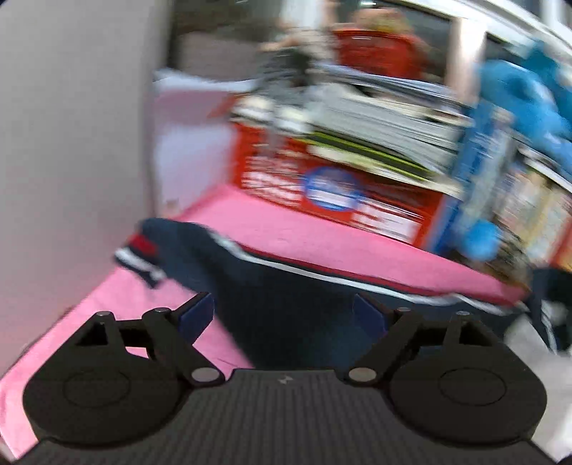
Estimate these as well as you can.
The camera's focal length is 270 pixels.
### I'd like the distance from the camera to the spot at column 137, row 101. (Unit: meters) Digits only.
0.223

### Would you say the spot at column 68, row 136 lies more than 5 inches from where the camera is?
Yes.

